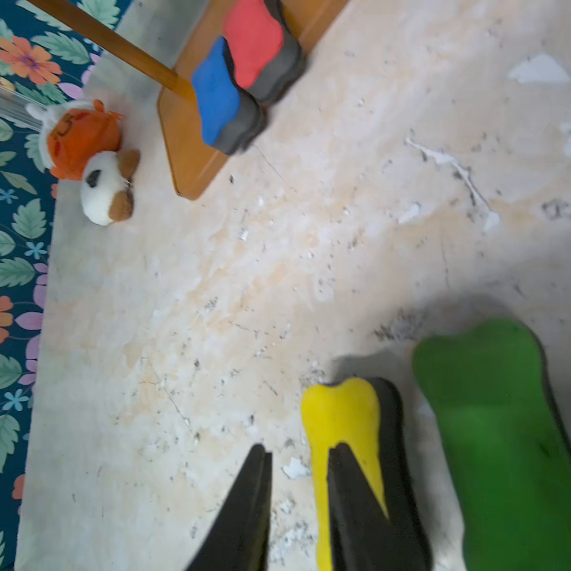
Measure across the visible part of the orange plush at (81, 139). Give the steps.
Actual size ≈ 8.7 cm
Endpoints: (54, 162), (114, 113)
Size in pixels = √((114 − 54)² + (162 − 113)²) = 77 px
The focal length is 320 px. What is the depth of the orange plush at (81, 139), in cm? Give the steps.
Distance from the camera = focal length × actual size ÷ size in pixels = 320 × 8.7 ÷ 77 = 36.2 cm
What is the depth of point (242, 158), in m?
0.23
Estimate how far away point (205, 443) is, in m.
0.21
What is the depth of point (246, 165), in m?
0.22
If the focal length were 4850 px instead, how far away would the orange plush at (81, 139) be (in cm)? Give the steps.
Distance from the camera = focal length × actual size ÷ size in pixels = 4850 × 8.7 ÷ 77 = 548.0 cm
